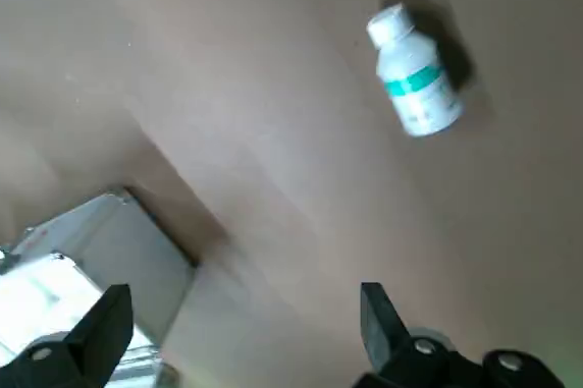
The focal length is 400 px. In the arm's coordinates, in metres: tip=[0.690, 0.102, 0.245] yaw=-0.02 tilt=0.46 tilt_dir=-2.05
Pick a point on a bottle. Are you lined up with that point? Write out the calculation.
Bottle: pixel (411, 73)
Going straight down, the gripper lands at: (319, 78)
Offset right in the picture ≈ 0.073 m
Offset up in the picture ≈ 0.025 m
Picture right, in the arm's axes = (cos(yaw), sin(yaw)) = (cos(-0.02), sin(-0.02)) = (1.000, -0.020)
Picture up, in the arm's axes = (-sin(yaw), cos(yaw)) = (0.020, 1.000)
Move = offset right * picture right + offset up * picture up = 0.073 * (1.000, -0.020) + 0.025 * (0.020, 1.000) = (0.073, 0.024) m
Goal = tip + move = (0.690, 0.102) + (0.073, 0.024) = (0.763, 0.126) m
Length of the move = sqrt(0.073^2 + 0.024^2) = 0.077 m
Lined up (within 0.02 m)? 0.077 >= 0.02, so no
